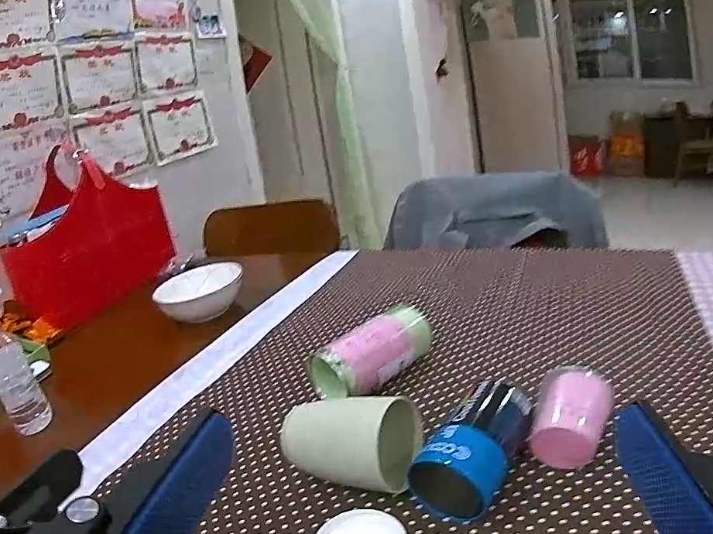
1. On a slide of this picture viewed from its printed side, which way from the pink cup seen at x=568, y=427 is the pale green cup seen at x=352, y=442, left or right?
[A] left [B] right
A
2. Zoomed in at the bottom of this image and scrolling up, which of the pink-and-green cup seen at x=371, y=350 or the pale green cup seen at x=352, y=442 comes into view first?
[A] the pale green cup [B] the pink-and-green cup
A
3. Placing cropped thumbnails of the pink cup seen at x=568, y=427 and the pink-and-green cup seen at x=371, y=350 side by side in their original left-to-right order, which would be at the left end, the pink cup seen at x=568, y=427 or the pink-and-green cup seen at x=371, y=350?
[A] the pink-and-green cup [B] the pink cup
A
